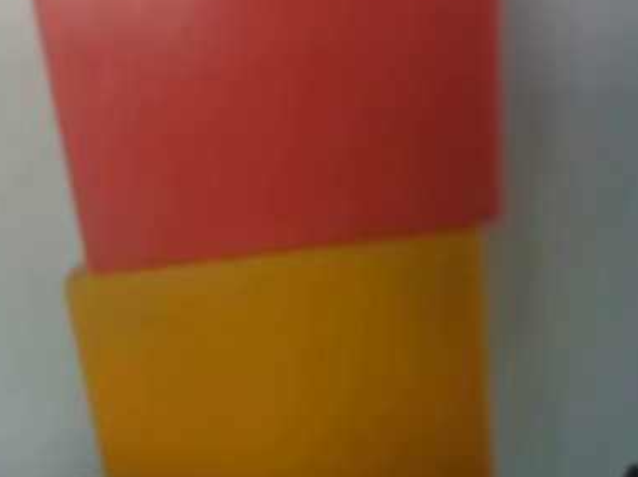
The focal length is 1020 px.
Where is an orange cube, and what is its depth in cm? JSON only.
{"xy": [295, 419], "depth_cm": 9.8}
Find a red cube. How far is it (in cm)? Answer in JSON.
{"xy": [262, 51], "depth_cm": 8.9}
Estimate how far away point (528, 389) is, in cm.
14.3
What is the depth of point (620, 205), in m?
0.135
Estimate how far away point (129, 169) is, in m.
0.090
